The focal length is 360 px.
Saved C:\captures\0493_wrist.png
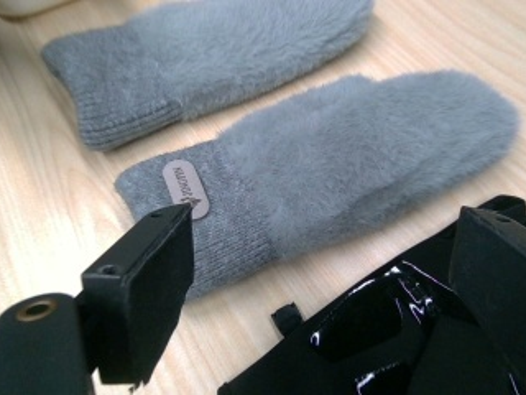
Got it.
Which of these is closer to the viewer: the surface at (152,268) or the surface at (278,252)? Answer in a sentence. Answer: Between the surface at (152,268) and the surface at (278,252), the one closer to the camera is the surface at (152,268).
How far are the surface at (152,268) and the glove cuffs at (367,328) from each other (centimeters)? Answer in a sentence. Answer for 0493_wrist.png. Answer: From the surface at (152,268) to the glove cuffs at (367,328) it is 13.1cm.
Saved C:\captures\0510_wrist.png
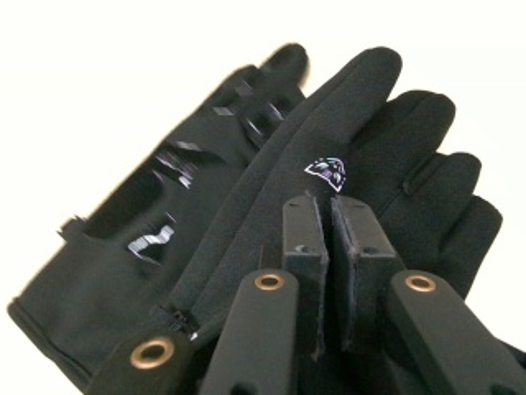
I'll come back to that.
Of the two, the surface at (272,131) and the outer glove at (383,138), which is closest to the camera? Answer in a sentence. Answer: For the surface at (272,131) versus the outer glove at (383,138), closer to the camera is the outer glove at (383,138).
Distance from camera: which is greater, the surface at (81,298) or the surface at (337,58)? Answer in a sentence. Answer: Of the surface at (81,298) and the surface at (337,58), the camera is farther from the surface at (337,58).
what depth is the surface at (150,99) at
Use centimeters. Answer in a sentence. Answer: As far as I can tell, the surface at (150,99) is 24.9cm from the camera.
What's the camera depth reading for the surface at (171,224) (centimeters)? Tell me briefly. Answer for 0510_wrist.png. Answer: The surface at (171,224) appears at a camera distance of 18.8cm.
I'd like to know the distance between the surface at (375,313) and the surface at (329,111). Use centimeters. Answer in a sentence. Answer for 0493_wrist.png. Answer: The 3D distance between the surface at (375,313) and the surface at (329,111) comes to 11.4cm.
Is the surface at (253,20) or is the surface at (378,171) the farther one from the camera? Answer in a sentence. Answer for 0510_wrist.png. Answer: Between the surface at (253,20) and the surface at (378,171), the greater distance from the camera belongs to the surface at (253,20).
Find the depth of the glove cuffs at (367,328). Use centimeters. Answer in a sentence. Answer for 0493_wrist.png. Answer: As far as I can tell, the glove cuffs at (367,328) are 17.0cm from the camera.
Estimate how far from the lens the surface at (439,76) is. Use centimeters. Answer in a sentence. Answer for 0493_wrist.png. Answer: The range from the camera to the surface at (439,76) is 21.1cm.
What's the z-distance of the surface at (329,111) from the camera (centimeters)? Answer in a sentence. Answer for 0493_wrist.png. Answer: Looking through the camera, the surface at (329,111) is about 20.6cm away.
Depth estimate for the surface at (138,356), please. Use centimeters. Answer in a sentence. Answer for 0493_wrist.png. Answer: The camera sees the surface at (138,356) at a depth of 6.9cm.
